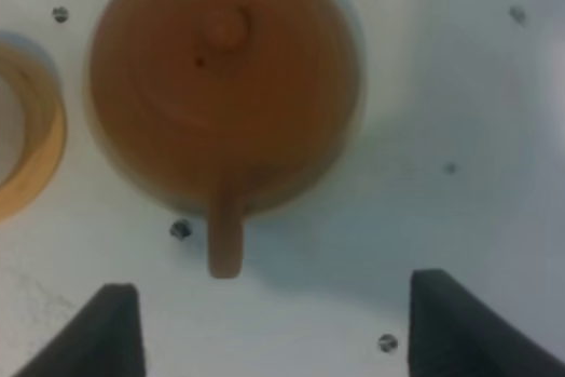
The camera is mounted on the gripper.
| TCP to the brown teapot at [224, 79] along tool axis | 0.09m |
